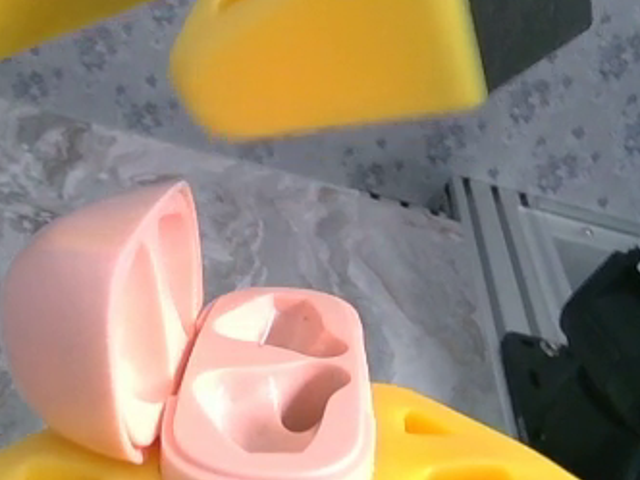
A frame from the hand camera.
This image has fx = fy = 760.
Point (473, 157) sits 75.4 cm from the camera.
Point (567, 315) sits 46.3 cm from the camera.
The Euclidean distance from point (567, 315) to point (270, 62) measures 40.6 cm.
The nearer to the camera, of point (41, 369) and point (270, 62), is point (41, 369).
